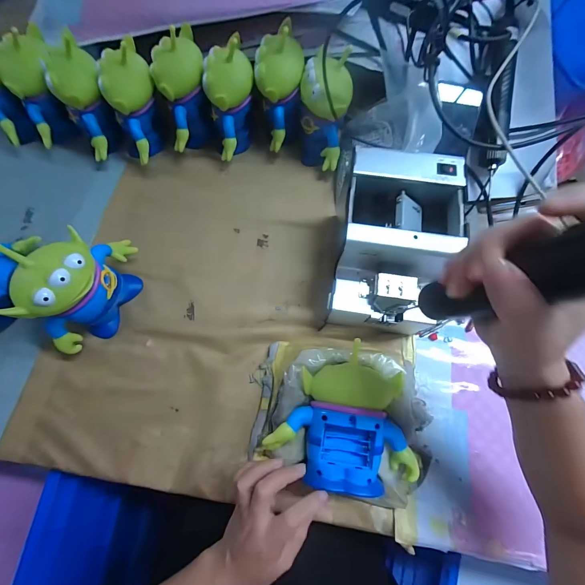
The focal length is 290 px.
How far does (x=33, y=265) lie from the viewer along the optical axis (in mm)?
306

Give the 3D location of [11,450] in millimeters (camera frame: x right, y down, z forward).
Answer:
(-354, 199, 364)

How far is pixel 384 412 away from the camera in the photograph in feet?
1.022

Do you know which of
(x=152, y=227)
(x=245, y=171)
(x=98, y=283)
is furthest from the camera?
(x=245, y=171)

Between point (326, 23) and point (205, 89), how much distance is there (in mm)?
208

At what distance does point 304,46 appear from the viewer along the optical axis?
1.472ft

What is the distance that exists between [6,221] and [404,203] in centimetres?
58.6

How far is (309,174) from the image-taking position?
0.494 metres

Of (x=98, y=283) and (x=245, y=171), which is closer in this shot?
(x=98, y=283)

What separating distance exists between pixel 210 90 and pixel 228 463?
0.507m

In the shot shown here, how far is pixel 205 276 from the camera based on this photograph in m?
0.427

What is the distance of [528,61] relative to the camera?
16.00 inches

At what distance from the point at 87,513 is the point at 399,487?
1.520 ft

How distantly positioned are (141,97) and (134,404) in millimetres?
439

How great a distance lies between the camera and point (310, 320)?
0.405 meters

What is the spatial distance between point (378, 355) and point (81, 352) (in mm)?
393

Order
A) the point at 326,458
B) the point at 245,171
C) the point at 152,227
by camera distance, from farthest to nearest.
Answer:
the point at 245,171 → the point at 152,227 → the point at 326,458

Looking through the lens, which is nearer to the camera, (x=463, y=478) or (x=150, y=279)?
(x=463, y=478)

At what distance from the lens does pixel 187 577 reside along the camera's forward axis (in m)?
0.286

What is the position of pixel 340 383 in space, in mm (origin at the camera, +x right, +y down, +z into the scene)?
(52, 99, 314)

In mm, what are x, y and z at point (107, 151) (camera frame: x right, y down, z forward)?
(-307, -235, 481)

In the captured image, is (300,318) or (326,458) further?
(300,318)

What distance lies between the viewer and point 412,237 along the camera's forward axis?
0.291 meters
